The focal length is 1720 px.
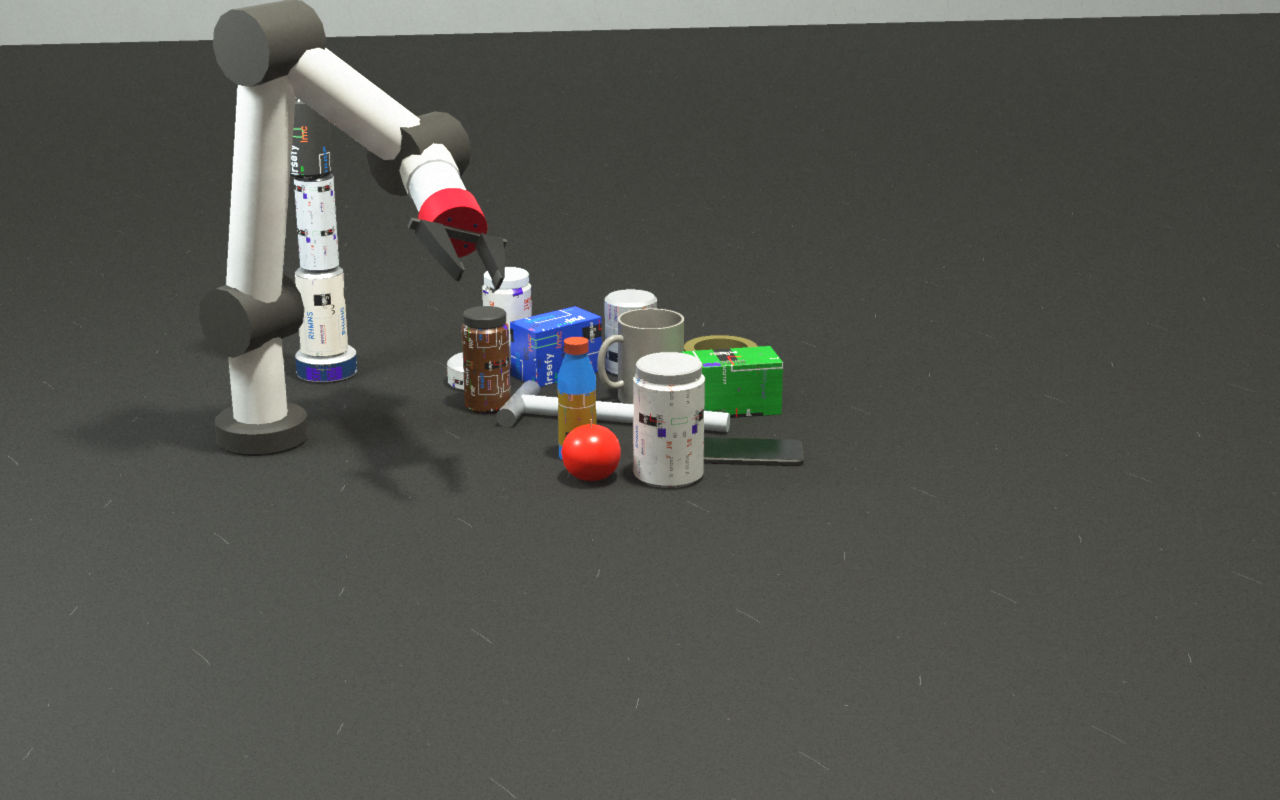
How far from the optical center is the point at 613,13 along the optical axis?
5.402 metres

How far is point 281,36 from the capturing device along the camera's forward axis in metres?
1.963

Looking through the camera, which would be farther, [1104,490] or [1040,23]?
[1040,23]

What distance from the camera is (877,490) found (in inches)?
81.48

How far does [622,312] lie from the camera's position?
2403 millimetres

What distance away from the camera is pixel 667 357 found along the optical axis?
6.809ft

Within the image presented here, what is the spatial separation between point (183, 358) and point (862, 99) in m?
2.314

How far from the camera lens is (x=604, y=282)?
287.1 centimetres

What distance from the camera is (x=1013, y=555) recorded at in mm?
1903

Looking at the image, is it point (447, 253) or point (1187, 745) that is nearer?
point (1187, 745)

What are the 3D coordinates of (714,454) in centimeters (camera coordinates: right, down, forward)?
(9.3, 6.8, 215.4)

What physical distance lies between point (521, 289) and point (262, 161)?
497 mm

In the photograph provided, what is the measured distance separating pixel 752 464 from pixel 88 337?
43.12 inches

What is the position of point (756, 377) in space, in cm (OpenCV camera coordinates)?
(15.4, -3.0, 227.8)

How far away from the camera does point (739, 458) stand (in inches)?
84.33

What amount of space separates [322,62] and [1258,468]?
1.240m

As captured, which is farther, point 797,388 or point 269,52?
point 797,388
